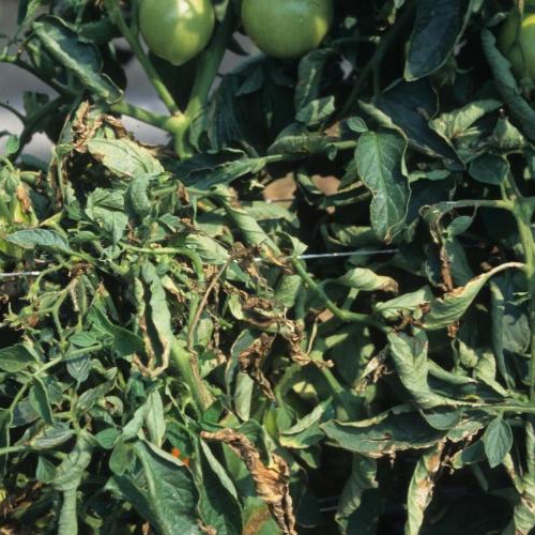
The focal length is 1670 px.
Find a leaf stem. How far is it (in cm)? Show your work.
Pixel: (211, 64)
Edges: (189, 120), (232, 3)
Span in the image = sqrt((232 - 189)^2 + (120 - 3)^2) = 125 px
Actual span: about 9.0 cm
Distance from the camera = focal length * actual span / span in the image = 1670 * 9.0 / 125 = 120.2 cm
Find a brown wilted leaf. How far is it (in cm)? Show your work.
Pixel: (256, 361)
Edges: (256, 339), (270, 399)
Span in the image = sqrt((270 - 256)^2 + (399 - 339)^2) = 62 px
Actual span: about 4.0 cm
Distance from the camera = focal length * actual span / span in the image = 1670 * 4.0 / 62 = 107.7 cm
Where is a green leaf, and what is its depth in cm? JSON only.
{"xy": [520, 103], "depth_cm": 113.6}
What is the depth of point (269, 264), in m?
1.112
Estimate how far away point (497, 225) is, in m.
1.165
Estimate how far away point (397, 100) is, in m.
1.155
